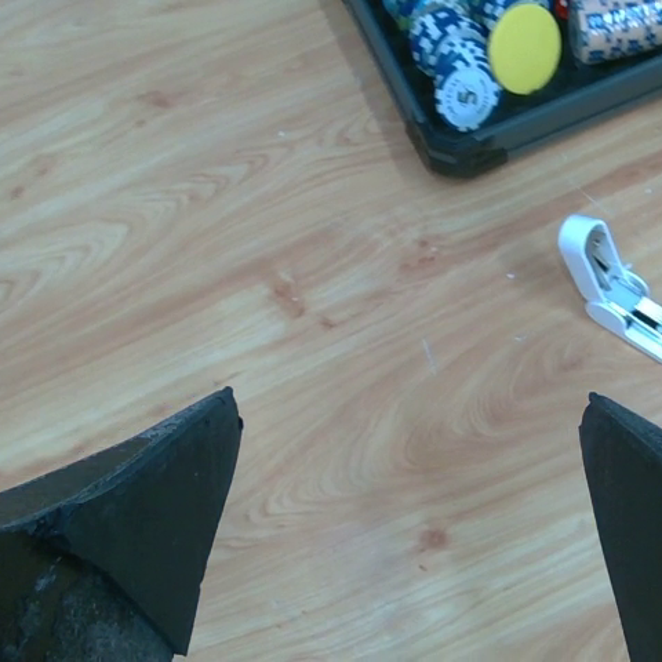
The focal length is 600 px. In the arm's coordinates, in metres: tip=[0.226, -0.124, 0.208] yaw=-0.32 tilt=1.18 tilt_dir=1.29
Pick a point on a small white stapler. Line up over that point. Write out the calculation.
Small white stapler: pixel (658, 331)
Going straight down, the gripper lands at: (441, 467)
Error right in the image ~ 0.125 m
Error up in the image ~ 0.075 m
Image right, in the arm's axes = (cos(yaw), sin(yaw)) = (cos(-0.32), sin(-0.32)) = (0.949, -0.315)
Image up, in the arm's axes = (-sin(yaw), cos(yaw)) = (0.315, 0.949)
Move = error right * image right + error up * image up = 0.125 * (0.949, -0.315) + 0.075 * (0.315, 0.949) = (0.142, 0.032) m
Target = tip + move = (0.226, -0.124) + (0.142, 0.032) = (0.368, -0.092) m
Distance to move = sqrt(0.142**2 + 0.032**2) = 0.146 m
Already lined up (within 0.02 m)? 0.146 >= 0.02, so no
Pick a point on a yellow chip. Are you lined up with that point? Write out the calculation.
Yellow chip: pixel (523, 37)
Going straight down, the gripper lands at: (441, 467)
Error right in the image ~ 0.052 m
Error up in the image ~ 0.245 m
Image right, in the arm's axes = (cos(yaw), sin(yaw)) = (cos(-0.32), sin(-0.32)) = (0.949, -0.315)
Image up, in the arm's axes = (-sin(yaw), cos(yaw)) = (0.315, 0.949)
Move = error right * image right + error up * image up = 0.052 * (0.949, -0.315) + 0.245 * (0.315, 0.949) = (0.127, 0.216) m
Target = tip + move = (0.226, -0.124) + (0.127, 0.216) = (0.353, 0.092) m
Distance to move = sqrt(0.127**2 + 0.216**2) = 0.251 m
Lined up (within 0.02 m)? 0.251 >= 0.02, so no
